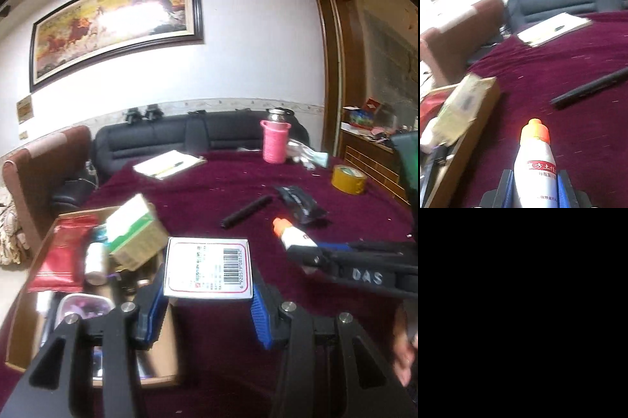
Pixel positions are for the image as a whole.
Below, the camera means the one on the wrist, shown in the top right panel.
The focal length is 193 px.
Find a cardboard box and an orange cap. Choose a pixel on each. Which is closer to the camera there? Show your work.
Cardboard box: pixel (470, 128), depth ≈ 27.1 cm
Orange cap: pixel (535, 134), depth ≈ 13.2 cm
Compare the depths: 13.2 < 27.1
Closer: orange cap
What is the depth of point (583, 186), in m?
0.185
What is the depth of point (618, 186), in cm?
17.0
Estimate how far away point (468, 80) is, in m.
0.290
